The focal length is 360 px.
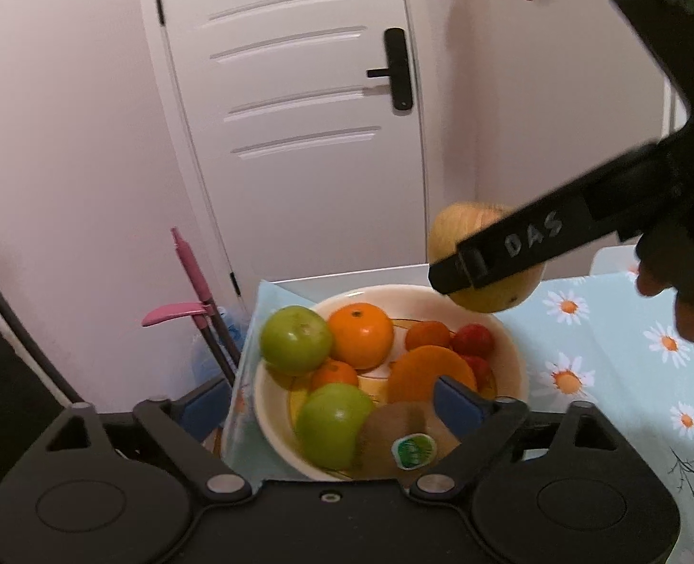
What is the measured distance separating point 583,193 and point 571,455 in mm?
73

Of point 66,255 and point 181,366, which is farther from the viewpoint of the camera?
point 181,366

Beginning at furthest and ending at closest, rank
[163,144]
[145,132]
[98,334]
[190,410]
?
[163,144] > [145,132] > [98,334] > [190,410]

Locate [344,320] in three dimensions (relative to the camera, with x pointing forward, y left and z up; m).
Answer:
(0.275, 0.002, -0.030)

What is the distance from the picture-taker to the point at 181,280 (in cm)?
106.8

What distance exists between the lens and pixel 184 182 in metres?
1.125

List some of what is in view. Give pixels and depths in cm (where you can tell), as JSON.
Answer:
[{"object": "cream bowl", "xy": [510, 347], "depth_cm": 24.8}, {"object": "apple", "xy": [458, 228]}, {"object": "daisy-print cloth", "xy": [622, 376], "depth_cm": 23.8}, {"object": "brown kiwi", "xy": [403, 435], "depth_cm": 16.7}]

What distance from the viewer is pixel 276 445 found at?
202 mm

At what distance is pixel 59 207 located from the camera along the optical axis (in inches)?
20.98

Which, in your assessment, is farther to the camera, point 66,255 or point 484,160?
point 484,160

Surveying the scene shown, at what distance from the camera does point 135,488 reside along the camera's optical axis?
0.163 ft

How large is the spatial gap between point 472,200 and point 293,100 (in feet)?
2.327

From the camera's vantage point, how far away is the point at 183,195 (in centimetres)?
111.6

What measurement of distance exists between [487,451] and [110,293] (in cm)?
85.4

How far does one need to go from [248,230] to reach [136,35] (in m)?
0.824

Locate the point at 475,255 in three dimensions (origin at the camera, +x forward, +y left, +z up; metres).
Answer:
(0.121, -0.045, 0.010)

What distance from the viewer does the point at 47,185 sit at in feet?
1.618

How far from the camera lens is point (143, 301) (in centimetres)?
83.5
